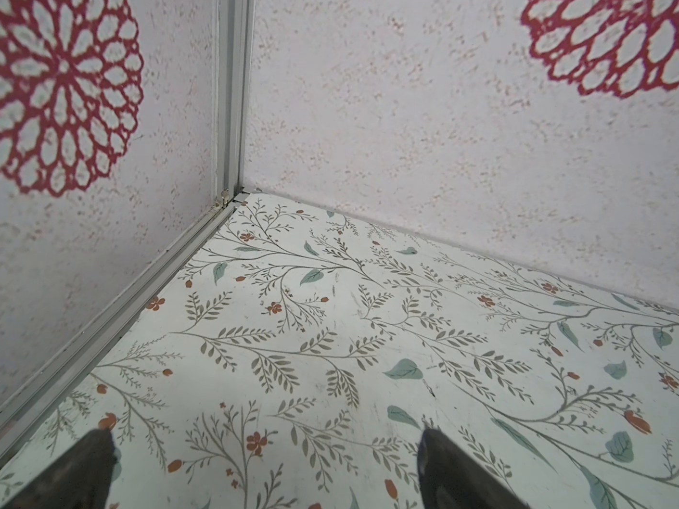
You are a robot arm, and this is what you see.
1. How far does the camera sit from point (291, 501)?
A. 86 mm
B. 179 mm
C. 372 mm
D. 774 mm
B
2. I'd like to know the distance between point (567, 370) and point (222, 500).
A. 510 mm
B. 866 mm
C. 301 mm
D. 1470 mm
C
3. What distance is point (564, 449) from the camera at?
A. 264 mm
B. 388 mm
A
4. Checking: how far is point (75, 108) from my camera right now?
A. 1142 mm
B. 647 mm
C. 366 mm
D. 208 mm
D
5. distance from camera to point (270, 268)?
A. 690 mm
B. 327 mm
B
